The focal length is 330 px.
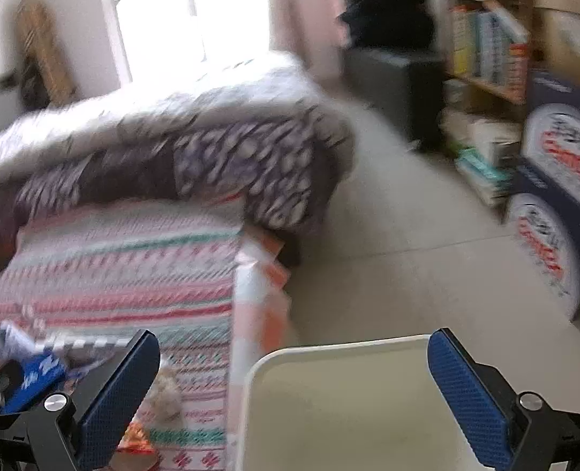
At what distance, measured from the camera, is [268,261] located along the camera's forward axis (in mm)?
503

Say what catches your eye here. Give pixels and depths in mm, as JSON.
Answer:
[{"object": "cream bin", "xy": [348, 444], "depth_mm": 408}]

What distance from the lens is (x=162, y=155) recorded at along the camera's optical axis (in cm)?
65.3

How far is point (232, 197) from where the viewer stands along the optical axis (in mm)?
641

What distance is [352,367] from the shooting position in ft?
1.09

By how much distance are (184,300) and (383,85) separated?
53.77 inches

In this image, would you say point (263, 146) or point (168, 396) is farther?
point (263, 146)

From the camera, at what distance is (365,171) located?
1.21 m

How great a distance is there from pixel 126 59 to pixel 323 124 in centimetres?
248.8

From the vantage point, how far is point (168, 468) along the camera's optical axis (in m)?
0.23

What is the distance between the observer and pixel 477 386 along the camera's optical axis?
7.1 centimetres

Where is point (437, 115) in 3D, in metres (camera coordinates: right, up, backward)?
(0.571, 0.470, -1.134)

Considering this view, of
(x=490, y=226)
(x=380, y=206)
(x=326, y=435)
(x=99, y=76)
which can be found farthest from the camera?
(x=99, y=76)

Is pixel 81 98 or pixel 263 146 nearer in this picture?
pixel 263 146

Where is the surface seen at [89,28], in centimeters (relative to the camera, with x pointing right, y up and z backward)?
(-171.7, 177.8, -202.4)

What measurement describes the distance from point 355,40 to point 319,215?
54.96 inches

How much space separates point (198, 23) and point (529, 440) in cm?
288.0

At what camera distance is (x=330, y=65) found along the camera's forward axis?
7.737ft
